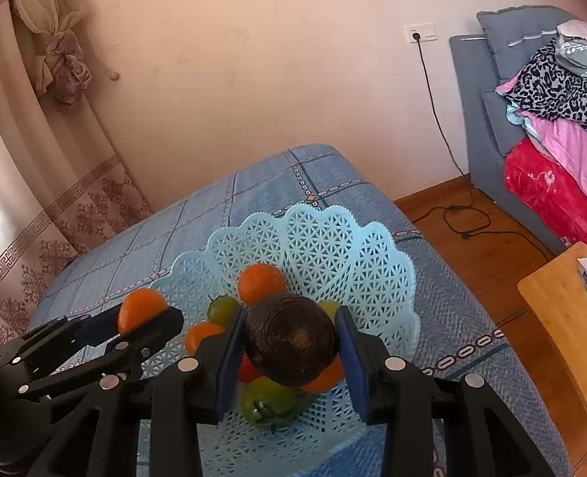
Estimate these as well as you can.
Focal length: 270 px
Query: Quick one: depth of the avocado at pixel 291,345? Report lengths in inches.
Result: 3.9
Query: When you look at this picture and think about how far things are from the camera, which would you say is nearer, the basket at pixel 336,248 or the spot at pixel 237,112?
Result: basket at pixel 336,248
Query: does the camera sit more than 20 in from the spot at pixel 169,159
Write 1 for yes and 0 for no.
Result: 1
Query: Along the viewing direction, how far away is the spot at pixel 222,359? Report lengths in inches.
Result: 3.2
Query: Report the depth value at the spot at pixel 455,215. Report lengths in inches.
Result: 48.6
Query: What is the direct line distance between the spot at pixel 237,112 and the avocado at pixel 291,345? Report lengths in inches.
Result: 45.3
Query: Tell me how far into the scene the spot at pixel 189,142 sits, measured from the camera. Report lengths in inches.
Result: 43.3
